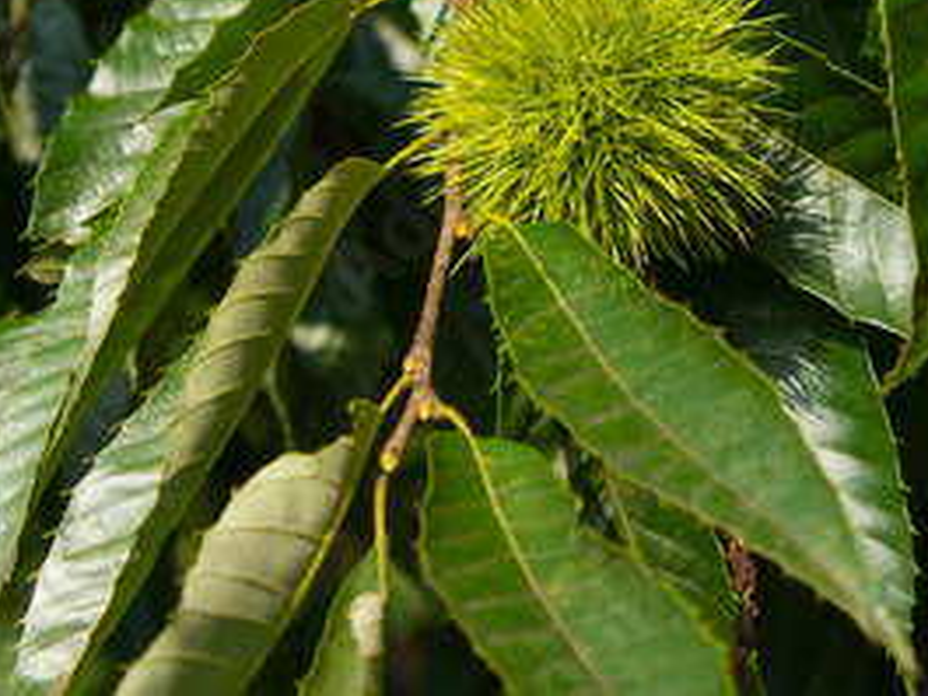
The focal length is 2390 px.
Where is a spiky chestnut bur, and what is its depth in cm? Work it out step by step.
Pixel: (604, 96)
Endpoints: (432, 47), (758, 141)
Size in the image = √((758 - 432)² + (141 - 47)²) = 339 px
True size ≈ 5.9 cm
Distance from the camera = focal length · true size / size in the image = 2390 · 5.9 / 339 = 41.6 cm
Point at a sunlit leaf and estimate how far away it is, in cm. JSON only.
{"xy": [134, 267], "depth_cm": 39.3}
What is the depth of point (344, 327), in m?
0.596
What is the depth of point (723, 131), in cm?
41.1
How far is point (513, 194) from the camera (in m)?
0.427
